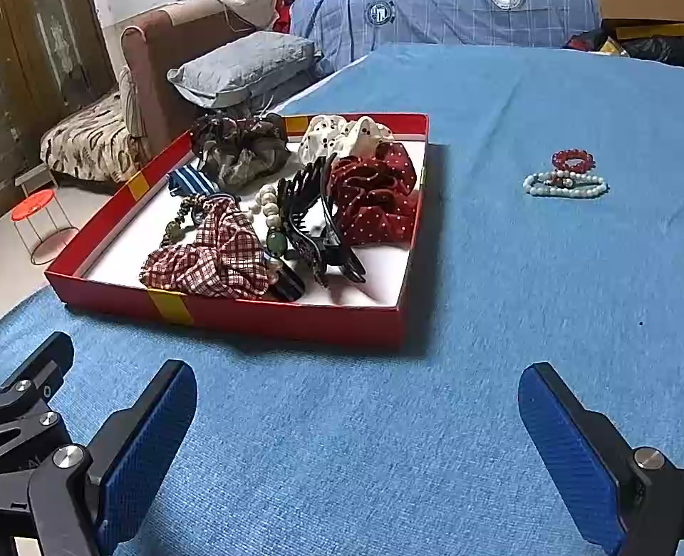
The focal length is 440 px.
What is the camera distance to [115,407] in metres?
0.219

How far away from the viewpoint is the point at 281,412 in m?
0.211

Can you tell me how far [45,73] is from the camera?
264.3 centimetres

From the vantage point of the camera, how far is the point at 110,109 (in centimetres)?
245.5

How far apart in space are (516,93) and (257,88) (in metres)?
1.400

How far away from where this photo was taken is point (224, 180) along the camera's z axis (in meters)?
0.358

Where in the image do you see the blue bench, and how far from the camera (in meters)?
[613,107], 0.433 meters

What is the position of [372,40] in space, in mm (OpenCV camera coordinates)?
(131, -1037, 1721)

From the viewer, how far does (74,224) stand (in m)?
2.229

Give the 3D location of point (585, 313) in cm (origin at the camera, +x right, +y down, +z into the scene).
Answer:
(13.8, 2.3, 22.1)

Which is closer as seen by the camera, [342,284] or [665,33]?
[342,284]

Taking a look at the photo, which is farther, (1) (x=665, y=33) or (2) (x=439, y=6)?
(2) (x=439, y=6)

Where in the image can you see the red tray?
(251, 313)

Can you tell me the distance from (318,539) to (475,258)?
19.4 centimetres

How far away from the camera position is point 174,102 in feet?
5.602

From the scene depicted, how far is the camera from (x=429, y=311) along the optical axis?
24.8 centimetres

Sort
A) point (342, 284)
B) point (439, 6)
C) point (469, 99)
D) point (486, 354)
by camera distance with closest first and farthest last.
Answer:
point (486, 354) < point (342, 284) < point (469, 99) < point (439, 6)

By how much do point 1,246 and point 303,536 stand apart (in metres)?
3.074

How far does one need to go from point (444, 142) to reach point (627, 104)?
0.896 ft
